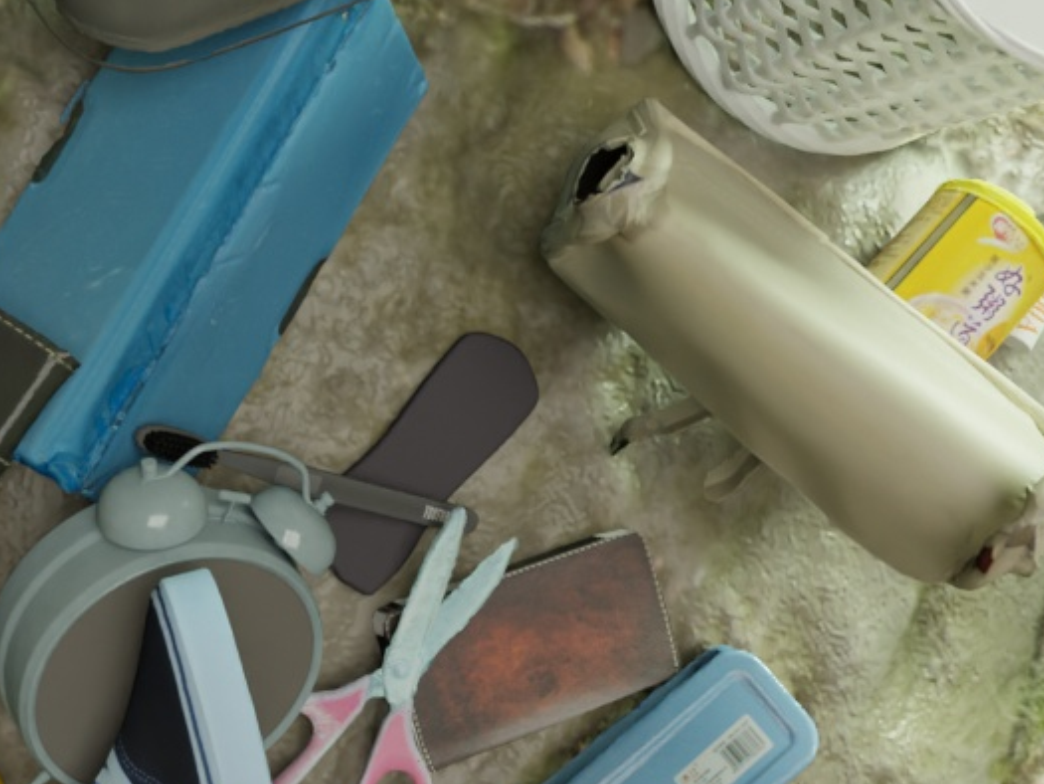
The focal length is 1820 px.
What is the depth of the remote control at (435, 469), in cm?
76.8
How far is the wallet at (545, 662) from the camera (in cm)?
77.9
